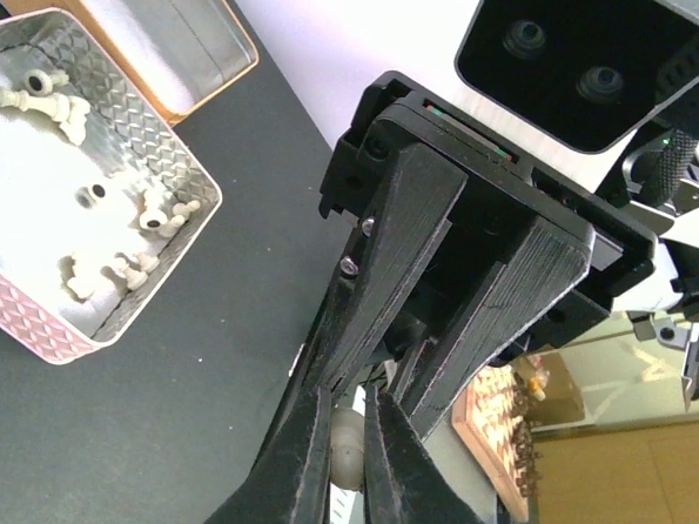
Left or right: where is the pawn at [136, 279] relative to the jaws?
left
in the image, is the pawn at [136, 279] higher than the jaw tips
yes
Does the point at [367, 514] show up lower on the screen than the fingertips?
yes
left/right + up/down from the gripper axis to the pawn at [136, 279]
left by 15.2 centimetres; down by 8.3 centimetres
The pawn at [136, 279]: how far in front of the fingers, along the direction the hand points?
21.3 centimetres
